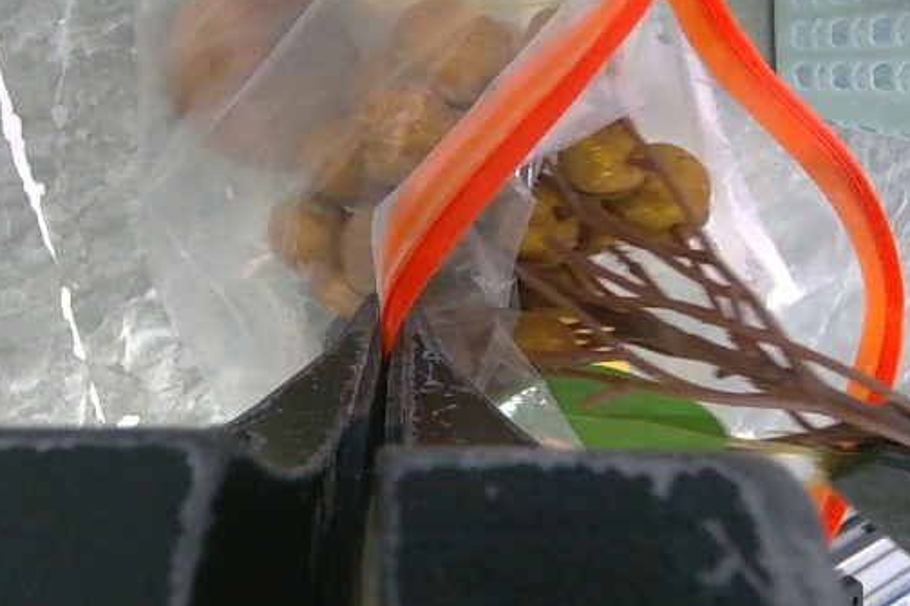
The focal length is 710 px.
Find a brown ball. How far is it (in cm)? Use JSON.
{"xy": [597, 165], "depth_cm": 14.5}
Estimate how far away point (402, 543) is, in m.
0.032
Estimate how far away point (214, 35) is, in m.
0.265
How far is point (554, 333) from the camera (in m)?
0.149
